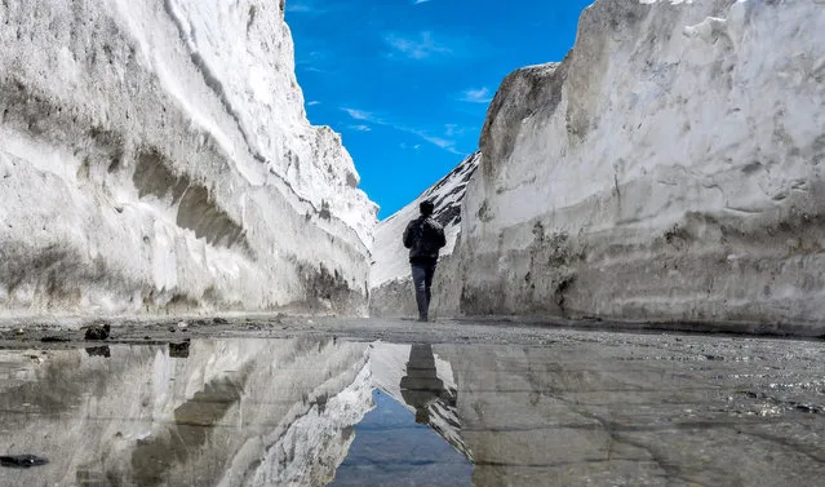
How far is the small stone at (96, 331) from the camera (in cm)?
302.8
